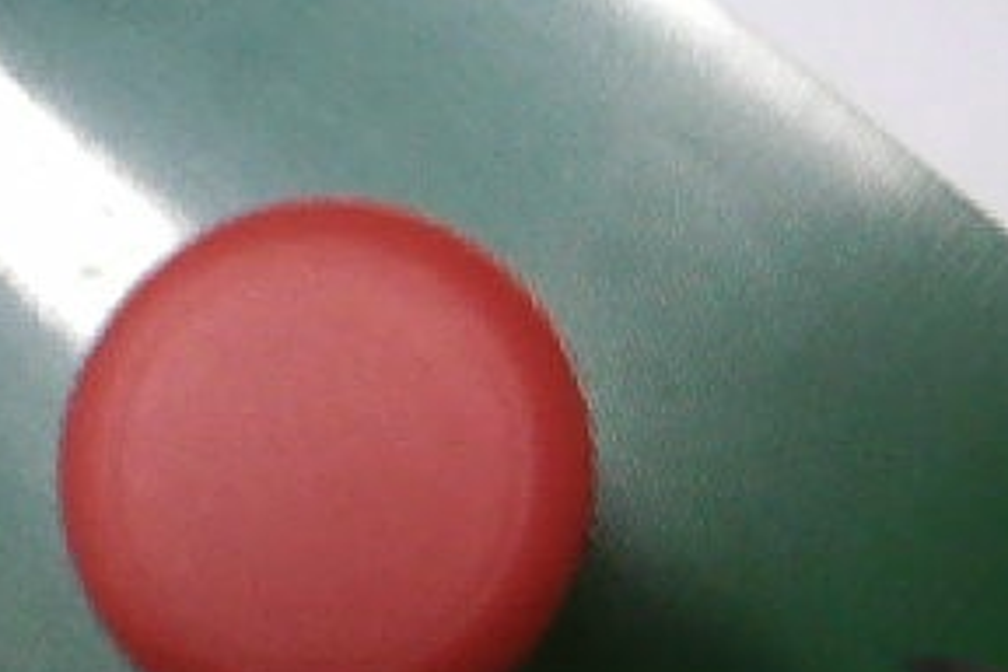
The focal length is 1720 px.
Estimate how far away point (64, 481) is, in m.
0.120
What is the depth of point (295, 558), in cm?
11.5
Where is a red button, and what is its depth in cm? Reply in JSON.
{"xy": [327, 463], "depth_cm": 11.5}
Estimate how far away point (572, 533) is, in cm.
11.6
